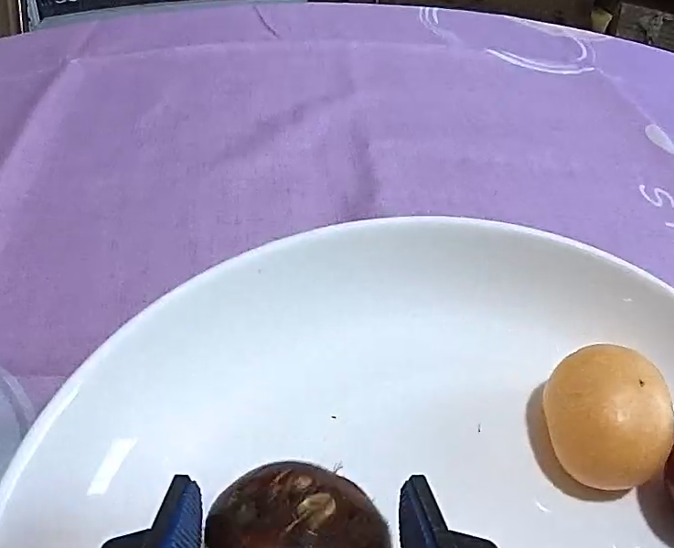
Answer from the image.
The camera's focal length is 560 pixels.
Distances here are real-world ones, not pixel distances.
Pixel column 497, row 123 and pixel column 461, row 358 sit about eighteen centimetres from each other.
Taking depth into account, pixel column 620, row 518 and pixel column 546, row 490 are three centimetres apart.
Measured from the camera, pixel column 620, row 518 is fourteen centimetres away.
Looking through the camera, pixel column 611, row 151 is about thirty-one centimetres away.
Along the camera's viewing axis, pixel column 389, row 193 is twenty-five centimetres out.
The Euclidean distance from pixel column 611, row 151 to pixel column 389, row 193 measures fifteen centimetres.
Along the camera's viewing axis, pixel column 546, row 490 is fifteen centimetres out.
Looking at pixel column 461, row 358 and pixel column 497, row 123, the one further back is pixel column 497, row 123.
